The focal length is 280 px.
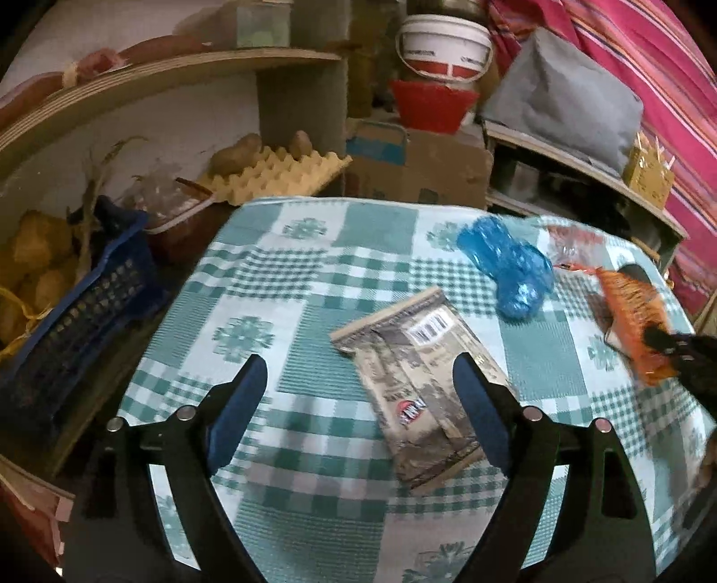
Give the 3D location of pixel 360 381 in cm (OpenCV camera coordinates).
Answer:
(0.1, 6.3, 17.4)

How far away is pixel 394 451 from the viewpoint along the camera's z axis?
0.134 metres

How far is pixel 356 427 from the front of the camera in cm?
15.1

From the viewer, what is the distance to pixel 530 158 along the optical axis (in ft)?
2.177

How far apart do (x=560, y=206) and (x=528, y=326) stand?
80.6 centimetres

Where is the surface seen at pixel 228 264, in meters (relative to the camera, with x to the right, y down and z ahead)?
(-0.130, -0.020, 0.254)

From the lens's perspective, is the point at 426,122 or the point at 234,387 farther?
the point at 426,122

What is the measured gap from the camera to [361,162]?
653 mm

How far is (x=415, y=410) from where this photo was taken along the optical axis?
0.151 metres

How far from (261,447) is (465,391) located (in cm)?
12.0

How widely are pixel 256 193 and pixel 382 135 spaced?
0.330m

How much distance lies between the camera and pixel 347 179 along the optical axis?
27.46 inches

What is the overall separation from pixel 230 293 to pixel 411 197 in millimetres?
544

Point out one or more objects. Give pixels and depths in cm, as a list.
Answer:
- grey wrapper (421, 381): 16.4 cm

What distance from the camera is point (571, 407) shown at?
0.148 meters

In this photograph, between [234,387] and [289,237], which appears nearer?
[234,387]

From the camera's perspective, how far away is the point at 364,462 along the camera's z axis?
135mm

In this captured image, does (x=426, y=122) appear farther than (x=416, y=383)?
Yes
